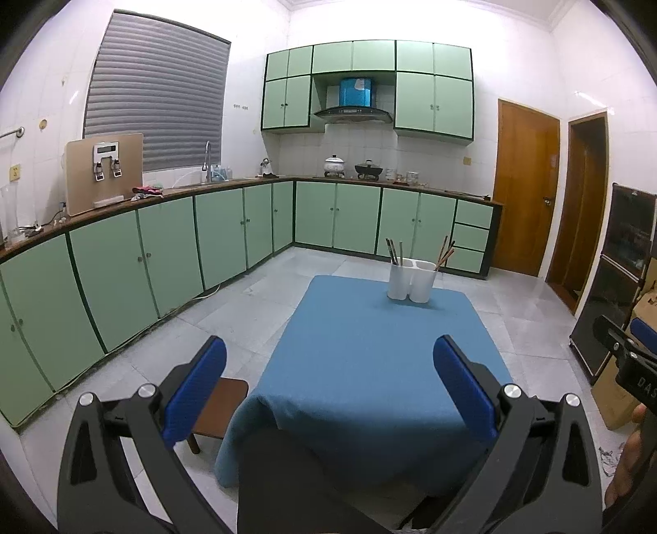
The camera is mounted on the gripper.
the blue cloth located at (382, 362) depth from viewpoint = 21.5 in
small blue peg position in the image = small blue peg not found
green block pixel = green block not found
